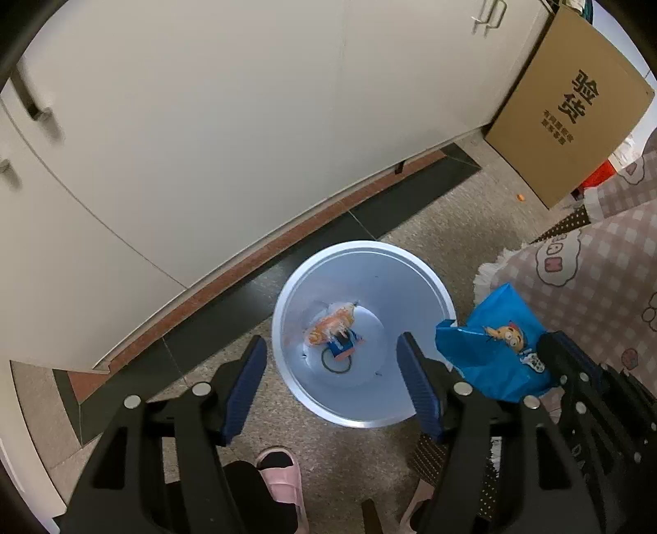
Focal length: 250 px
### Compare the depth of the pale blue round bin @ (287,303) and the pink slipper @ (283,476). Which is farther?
The pink slipper is the farther one.

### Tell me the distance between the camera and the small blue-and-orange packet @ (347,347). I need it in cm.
It's roughly 50.6cm from the lens.

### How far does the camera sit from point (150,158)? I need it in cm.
Maybe 20.8cm.

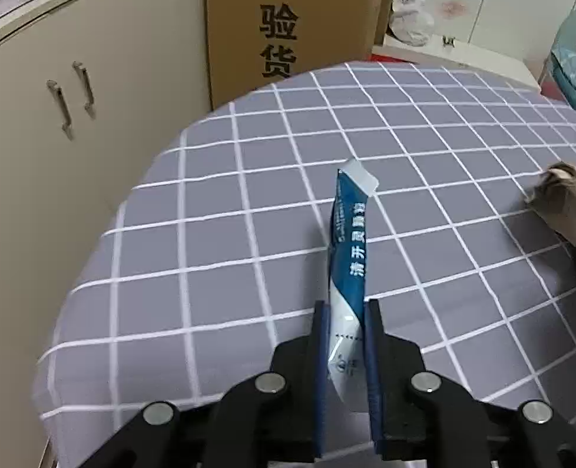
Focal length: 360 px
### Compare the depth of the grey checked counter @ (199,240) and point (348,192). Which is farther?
The grey checked counter @ (199,240) is the farther one.

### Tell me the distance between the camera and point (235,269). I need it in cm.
It's roughly 18.1cm from the lens.

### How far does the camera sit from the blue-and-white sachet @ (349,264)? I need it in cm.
Maybe 12.7cm.

